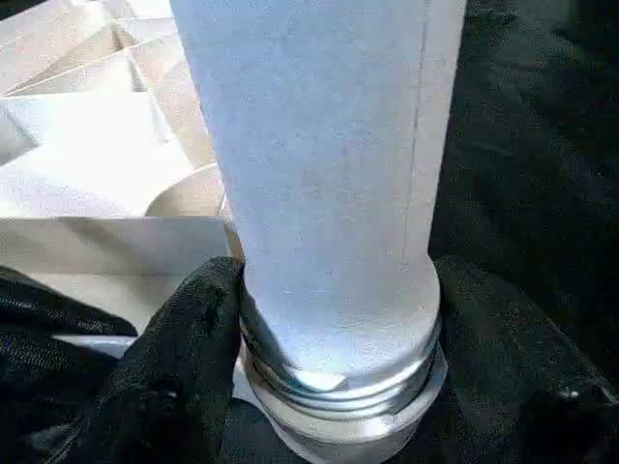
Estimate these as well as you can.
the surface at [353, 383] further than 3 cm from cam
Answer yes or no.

yes

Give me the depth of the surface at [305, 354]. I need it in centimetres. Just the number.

8.2

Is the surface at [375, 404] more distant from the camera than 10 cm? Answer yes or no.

no

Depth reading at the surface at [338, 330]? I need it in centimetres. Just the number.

7.8

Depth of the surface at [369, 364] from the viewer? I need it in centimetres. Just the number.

8.0

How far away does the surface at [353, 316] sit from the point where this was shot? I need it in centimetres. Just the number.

7.7

